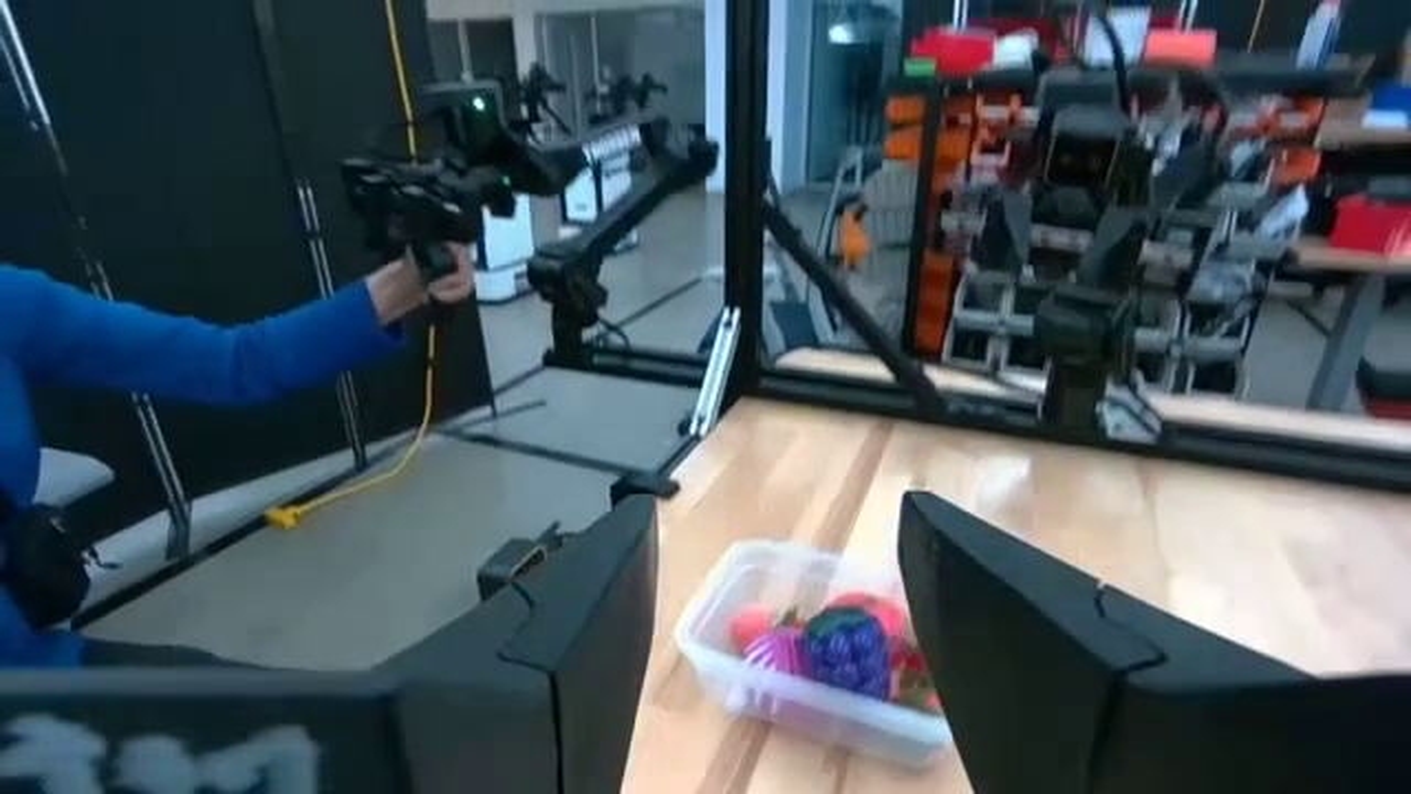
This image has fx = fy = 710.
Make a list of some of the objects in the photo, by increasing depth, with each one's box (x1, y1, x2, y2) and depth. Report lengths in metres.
purple toy grapes: [805, 607, 891, 699], 0.371 m
red toy strawberry: [730, 604, 798, 655], 0.457 m
clear plastic container: [675, 540, 952, 768], 0.484 m
yellow cable: [265, 0, 437, 529], 2.088 m
red plastic bin: [911, 29, 994, 75], 2.318 m

